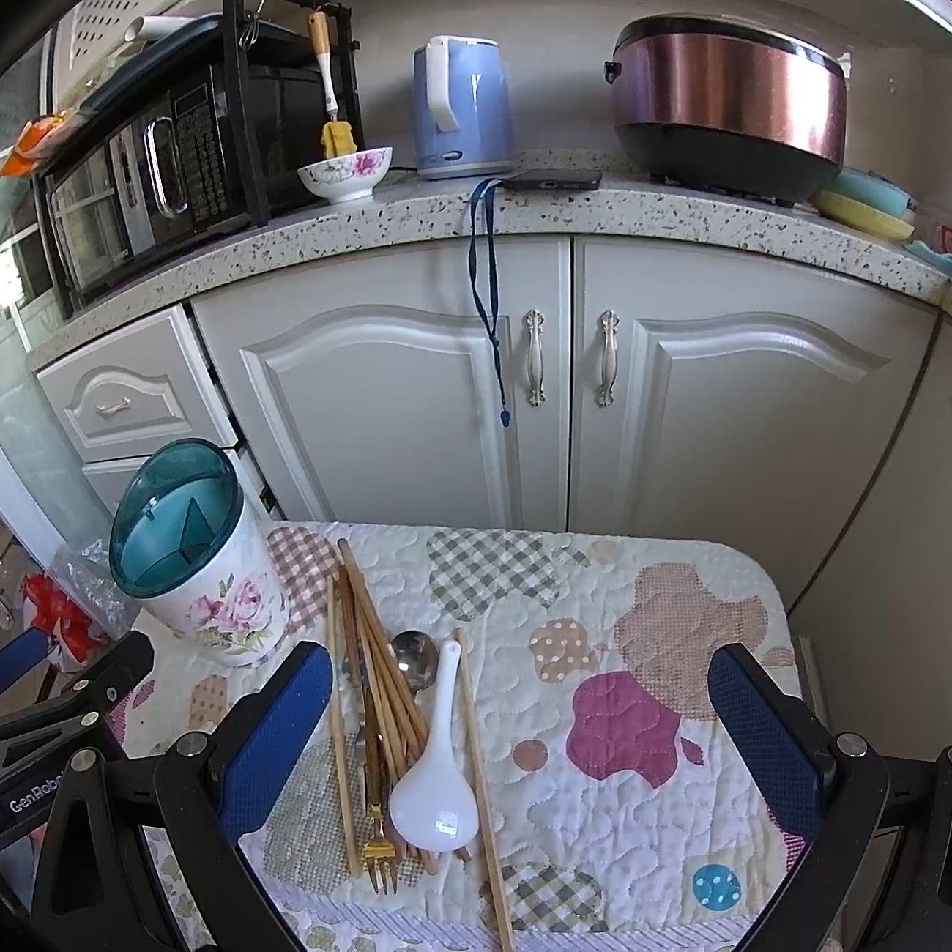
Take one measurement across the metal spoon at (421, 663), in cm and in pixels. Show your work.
Real size ≈ 4.2 cm
Opposite edges: (405, 631), (432, 685)
Size in the image = √((432 − 405)² + (685 − 631)²) = 60 px
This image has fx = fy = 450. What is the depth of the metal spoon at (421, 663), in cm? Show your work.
Distance = focal length × real size / size in the image = 450 × 4.2 / 60 = 31.5 cm
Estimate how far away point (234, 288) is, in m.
0.38
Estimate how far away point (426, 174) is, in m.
0.53
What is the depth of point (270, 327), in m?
0.42
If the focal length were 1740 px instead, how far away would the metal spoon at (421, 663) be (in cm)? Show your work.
Distance = focal length × real size / size in the image = 1740 × 4.2 / 60 = 121.8 cm
